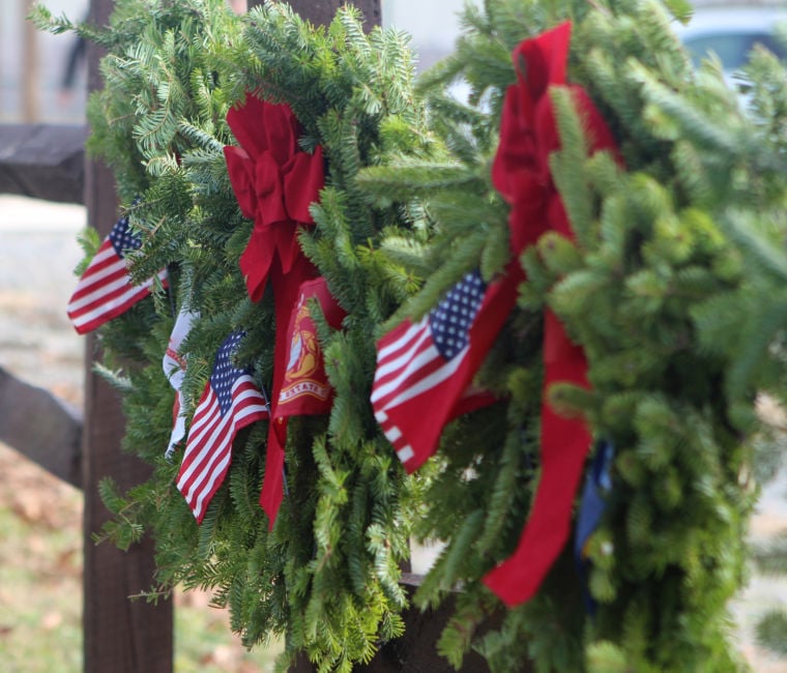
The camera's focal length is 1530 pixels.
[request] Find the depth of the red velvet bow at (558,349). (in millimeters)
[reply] The camera is 1091 mm from the red velvet bow at (558,349).
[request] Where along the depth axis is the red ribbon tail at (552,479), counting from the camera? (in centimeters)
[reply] Maybe 109.0 cm.
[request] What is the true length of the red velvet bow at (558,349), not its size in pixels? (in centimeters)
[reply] It's 40.1 cm long.
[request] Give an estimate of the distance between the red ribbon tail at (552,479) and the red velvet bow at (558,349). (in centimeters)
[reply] Best guess: 9.3 cm.
